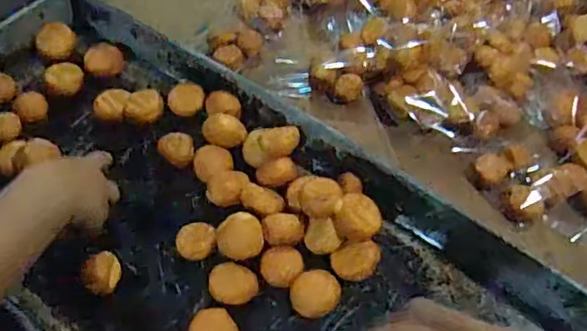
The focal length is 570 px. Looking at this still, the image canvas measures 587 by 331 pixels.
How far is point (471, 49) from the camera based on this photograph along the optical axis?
91.0cm

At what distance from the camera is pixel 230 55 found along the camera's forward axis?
0.986 m

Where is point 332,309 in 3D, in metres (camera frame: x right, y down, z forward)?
(0.042, 0.154, 0.607)

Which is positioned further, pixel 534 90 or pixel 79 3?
pixel 534 90

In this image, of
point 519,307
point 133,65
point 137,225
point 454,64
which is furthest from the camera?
point 454,64

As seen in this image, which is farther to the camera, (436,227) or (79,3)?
(79,3)

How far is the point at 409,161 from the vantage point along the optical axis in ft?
2.853

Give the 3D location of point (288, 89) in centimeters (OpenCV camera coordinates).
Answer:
(-0.9, -12.5, 94.0)

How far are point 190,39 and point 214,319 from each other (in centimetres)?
59.9

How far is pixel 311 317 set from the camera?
1.973 ft

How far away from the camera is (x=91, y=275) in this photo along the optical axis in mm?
601

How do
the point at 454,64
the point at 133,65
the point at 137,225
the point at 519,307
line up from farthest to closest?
the point at 454,64 > the point at 133,65 > the point at 137,225 > the point at 519,307

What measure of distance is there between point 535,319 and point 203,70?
48.5cm

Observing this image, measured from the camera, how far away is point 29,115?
740 mm

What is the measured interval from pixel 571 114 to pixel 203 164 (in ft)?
1.887

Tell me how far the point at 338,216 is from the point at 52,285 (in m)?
0.315

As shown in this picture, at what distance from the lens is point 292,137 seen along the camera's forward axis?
67.2cm

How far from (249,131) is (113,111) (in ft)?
0.591

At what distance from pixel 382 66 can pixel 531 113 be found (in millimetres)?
245

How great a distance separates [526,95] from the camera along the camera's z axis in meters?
0.907

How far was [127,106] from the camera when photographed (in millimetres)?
739

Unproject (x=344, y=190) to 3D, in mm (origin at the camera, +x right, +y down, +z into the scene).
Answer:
(58, 28, 646)

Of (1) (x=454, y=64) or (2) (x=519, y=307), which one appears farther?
(1) (x=454, y=64)
